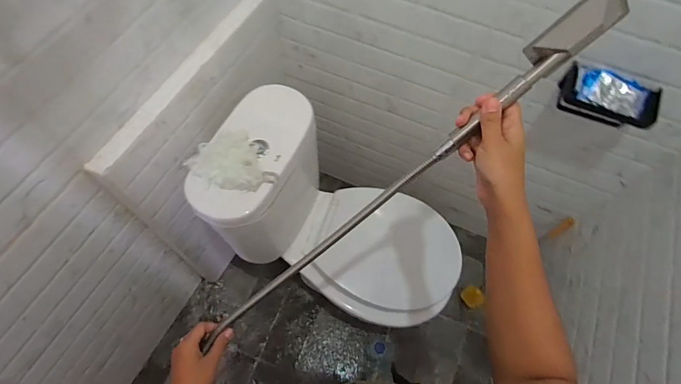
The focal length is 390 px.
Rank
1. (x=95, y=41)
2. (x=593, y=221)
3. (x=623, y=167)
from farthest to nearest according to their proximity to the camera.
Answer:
1. (x=593, y=221)
2. (x=623, y=167)
3. (x=95, y=41)

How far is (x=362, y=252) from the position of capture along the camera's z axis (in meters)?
1.118

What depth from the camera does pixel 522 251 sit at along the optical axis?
427 millimetres

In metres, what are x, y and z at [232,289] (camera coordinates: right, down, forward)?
(-0.426, 0.384, 1.531)

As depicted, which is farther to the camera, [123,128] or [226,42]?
[226,42]

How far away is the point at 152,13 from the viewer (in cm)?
73.1

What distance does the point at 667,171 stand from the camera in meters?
0.907

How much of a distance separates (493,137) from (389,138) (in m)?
0.914

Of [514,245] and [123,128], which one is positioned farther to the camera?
[123,128]

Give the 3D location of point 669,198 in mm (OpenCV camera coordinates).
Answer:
(725, 15, 868)

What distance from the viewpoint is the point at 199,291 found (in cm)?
149.6

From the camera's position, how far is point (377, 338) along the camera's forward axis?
1.445 metres

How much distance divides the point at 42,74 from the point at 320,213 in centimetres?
75.3

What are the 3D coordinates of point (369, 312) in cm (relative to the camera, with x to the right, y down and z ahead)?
(8.2, 34.0, 109.9)

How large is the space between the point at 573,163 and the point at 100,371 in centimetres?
149.9

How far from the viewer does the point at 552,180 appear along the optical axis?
1.216 meters

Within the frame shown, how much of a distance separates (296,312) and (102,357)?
634mm

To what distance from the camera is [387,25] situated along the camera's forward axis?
0.951 meters

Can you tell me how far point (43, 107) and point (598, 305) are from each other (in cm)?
121.3

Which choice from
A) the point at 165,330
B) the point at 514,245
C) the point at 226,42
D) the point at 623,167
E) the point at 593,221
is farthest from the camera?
the point at 165,330

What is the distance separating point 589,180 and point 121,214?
1240mm

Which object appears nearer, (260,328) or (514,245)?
(514,245)

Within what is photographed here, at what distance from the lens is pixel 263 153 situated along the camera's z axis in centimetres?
88.5
